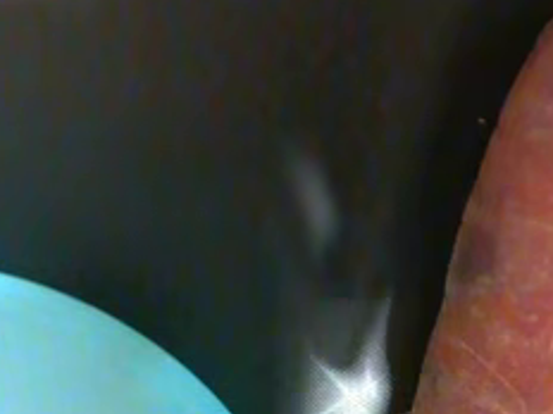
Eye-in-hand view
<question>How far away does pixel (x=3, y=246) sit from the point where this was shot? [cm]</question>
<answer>10.9</answer>
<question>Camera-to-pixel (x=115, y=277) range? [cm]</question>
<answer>11.0</answer>
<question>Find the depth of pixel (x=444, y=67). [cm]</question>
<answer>9.7</answer>
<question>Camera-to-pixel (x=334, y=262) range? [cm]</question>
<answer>10.8</answer>
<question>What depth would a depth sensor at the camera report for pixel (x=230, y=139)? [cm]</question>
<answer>10.2</answer>
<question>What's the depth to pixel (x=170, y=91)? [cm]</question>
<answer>10.0</answer>
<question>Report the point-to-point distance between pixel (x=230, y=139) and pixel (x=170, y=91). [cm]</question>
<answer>1.0</answer>
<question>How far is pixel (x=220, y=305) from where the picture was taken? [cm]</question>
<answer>11.1</answer>
